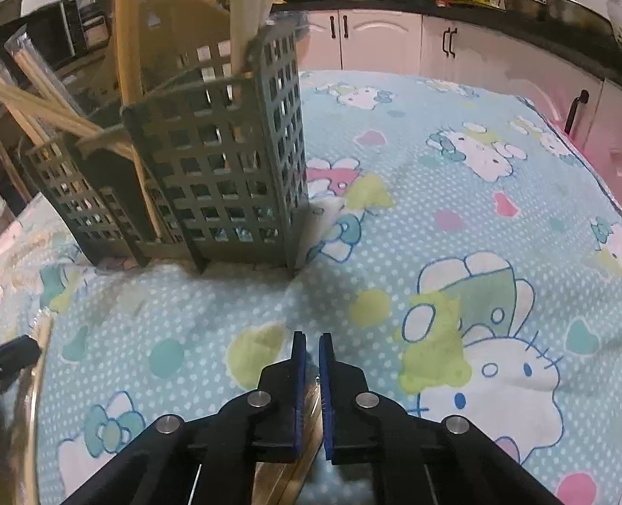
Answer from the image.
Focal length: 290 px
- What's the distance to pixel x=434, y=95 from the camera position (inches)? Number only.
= 13.9
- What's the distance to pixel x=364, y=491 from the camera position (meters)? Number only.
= 0.084
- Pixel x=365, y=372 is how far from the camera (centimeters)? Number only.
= 11.8
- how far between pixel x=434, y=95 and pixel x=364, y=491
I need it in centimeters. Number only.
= 44.8
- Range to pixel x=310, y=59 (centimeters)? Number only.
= 126.0
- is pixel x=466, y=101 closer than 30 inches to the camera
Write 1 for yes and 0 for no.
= 1
